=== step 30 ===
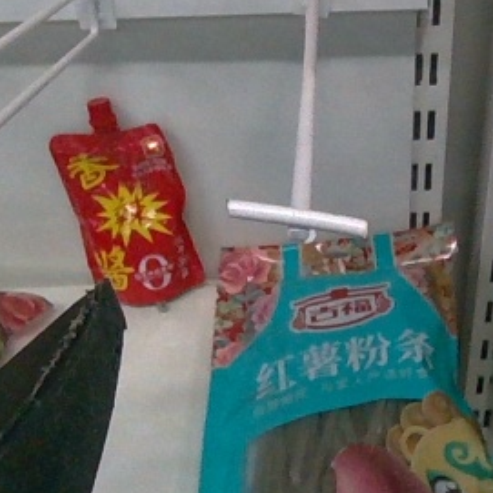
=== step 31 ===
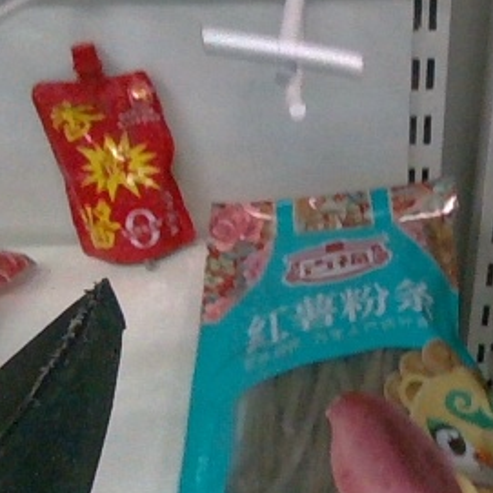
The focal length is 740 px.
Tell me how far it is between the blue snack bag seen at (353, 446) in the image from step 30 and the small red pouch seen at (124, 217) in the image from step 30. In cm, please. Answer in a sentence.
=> Measured point to point, the blue snack bag seen at (353, 446) in the image from step 30 and the small red pouch seen at (124, 217) in the image from step 30 are 26.5 cm apart.
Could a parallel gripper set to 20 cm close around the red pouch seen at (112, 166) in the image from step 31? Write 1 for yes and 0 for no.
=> 1
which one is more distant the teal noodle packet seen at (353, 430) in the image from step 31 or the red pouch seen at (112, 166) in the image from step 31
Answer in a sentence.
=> Between the red pouch seen at (112, 166) in the image from step 31 and the teal noodle packet seen at (353, 430) in the image from step 31, the one that lies farther from the camera is the red pouch.
